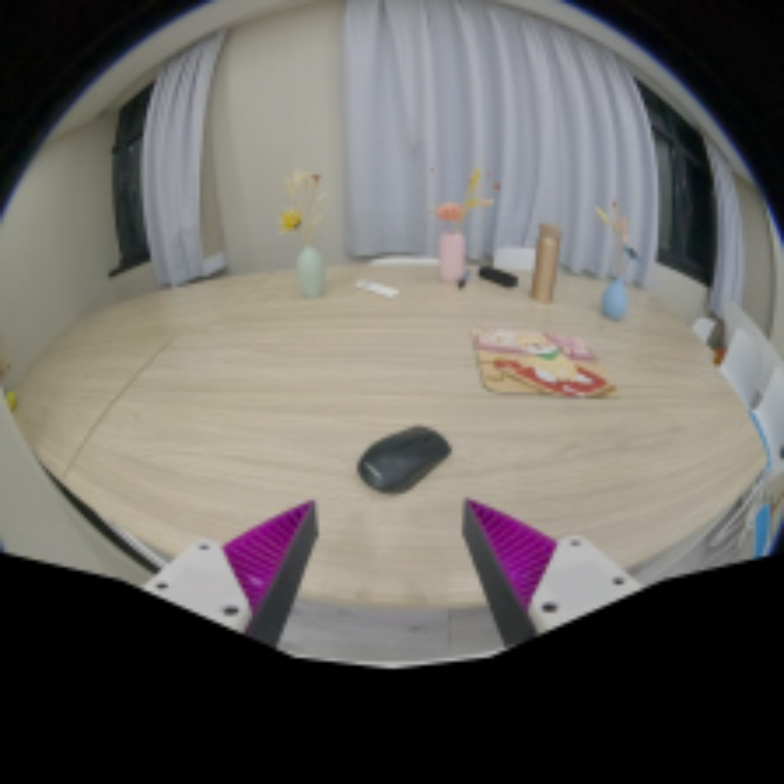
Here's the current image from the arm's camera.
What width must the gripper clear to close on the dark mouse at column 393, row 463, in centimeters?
Just about 5.6 cm.
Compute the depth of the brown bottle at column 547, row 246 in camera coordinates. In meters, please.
The brown bottle at column 547, row 246 sits about 0.638 m away.
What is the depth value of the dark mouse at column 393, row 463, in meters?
I'd say 0.308 m.
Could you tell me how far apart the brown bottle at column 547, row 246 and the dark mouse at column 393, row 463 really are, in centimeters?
Roughly 67.3 cm in a straight line.
